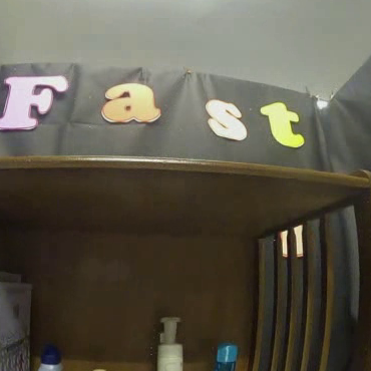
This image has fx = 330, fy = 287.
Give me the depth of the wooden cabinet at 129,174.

About 0.308 metres

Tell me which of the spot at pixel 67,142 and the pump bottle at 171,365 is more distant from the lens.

The spot at pixel 67,142

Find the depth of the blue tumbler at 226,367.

About 0.461 metres

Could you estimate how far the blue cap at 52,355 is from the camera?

About 0.392 metres

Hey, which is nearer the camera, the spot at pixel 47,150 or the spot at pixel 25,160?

The spot at pixel 25,160

